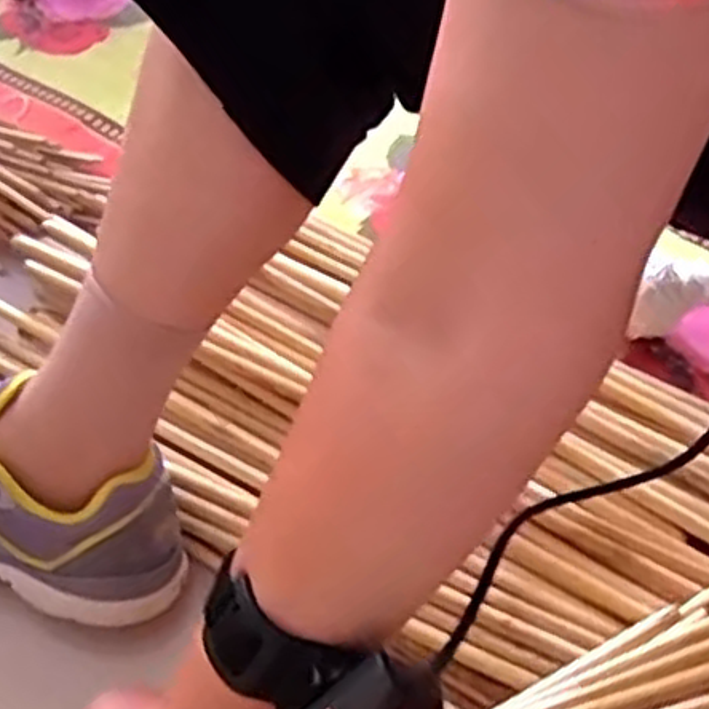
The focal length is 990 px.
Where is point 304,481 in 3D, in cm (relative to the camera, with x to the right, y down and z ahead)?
(-2.0, 4.7, 37.3)

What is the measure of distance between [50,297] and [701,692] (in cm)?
49.4

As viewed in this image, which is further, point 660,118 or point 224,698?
point 224,698

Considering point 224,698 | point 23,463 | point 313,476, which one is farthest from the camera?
point 23,463

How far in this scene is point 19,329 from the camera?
0.70m

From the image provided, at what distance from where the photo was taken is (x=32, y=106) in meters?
0.87

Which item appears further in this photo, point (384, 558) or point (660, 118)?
point (384, 558)

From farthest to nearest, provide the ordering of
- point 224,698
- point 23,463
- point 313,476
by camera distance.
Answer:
point 23,463 → point 224,698 → point 313,476

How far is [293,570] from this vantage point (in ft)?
1.24

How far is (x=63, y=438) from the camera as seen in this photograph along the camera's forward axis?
1.799 ft

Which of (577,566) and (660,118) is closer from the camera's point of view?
(660,118)

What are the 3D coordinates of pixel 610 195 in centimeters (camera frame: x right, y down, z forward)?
(7.2, -4.5, 28.7)

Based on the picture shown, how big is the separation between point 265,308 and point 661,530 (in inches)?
11.28

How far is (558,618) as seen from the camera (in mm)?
579

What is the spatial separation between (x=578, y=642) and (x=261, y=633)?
25.6cm

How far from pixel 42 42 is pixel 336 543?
0.75m

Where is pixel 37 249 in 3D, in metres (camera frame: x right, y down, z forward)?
(-0.236, -0.078, 0.716)

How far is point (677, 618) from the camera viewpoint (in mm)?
551

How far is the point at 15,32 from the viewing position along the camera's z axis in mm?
944

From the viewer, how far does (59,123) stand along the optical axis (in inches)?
33.76

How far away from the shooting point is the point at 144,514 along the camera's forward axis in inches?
22.19

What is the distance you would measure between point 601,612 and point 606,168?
0.36m

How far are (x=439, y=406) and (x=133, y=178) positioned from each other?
0.25 meters
